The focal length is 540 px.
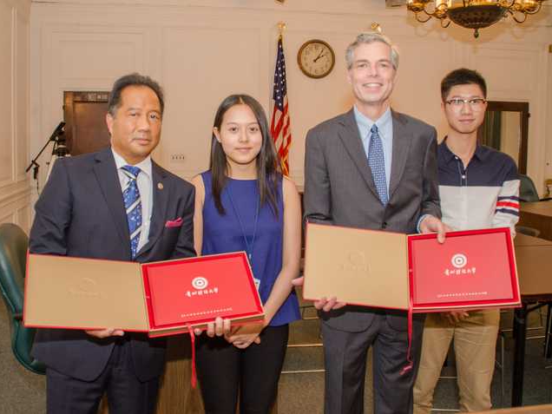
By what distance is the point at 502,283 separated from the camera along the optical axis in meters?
1.68

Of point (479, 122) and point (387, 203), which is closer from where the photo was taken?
point (387, 203)

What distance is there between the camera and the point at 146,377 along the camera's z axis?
5.63ft

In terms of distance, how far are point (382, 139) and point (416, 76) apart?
253 inches

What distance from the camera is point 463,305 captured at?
5.48 ft

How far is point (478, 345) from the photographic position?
2.34 m

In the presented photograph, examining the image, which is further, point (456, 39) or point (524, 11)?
point (456, 39)

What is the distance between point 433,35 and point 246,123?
6.74 m

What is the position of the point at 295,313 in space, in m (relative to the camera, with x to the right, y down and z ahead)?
(0.07, 0.39, 1.98)

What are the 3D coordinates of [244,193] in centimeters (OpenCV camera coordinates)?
(-12, -5, 198)

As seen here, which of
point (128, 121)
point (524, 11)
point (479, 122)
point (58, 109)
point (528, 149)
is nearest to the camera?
point (128, 121)

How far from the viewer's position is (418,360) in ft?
6.23

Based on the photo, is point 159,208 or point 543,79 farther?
point 543,79

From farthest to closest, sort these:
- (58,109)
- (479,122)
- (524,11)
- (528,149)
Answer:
(528,149)
(58,109)
(524,11)
(479,122)

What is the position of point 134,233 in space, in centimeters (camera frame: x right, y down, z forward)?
(-44, 8, 171)

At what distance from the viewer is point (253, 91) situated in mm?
7468

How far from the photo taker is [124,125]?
1719 millimetres

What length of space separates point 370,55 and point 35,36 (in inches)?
253

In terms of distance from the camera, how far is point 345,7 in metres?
7.57

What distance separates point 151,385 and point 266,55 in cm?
621

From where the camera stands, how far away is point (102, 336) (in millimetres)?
1561

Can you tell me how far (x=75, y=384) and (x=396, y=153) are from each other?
1.25 m

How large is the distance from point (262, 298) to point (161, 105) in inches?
30.1
